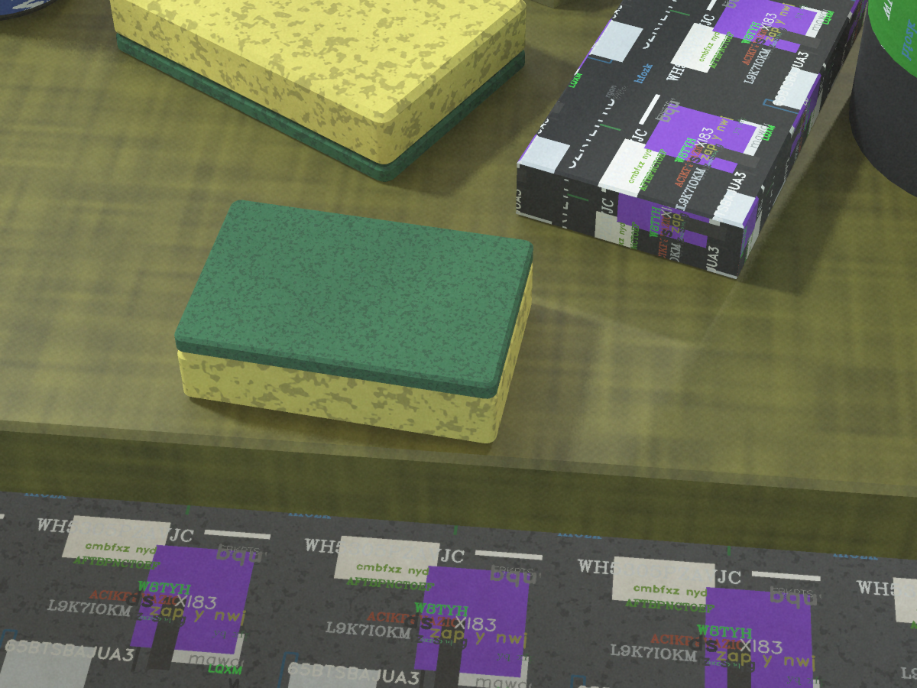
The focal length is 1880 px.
Measure the sponge at (358, 320) to pixel (505, 68), straight line.
Answer:
I get 136 mm.
Quick one: depth of pixel (659, 131)?
Answer:
About 547 mm.
Depth estimate for the sponge at (358, 320), please.
Answer:
The depth is 490 mm.
Pixel (505, 68) or pixel (459, 444), which one's closer?
Answer:
Pixel (459, 444), by the look of it.
Tell me the distance from the camera to pixel (732, 111).
Answer:
Its depth is about 553 mm.
How far off is pixel (571, 348) from whoever took this picture?
Answer:
517 mm, roughly.
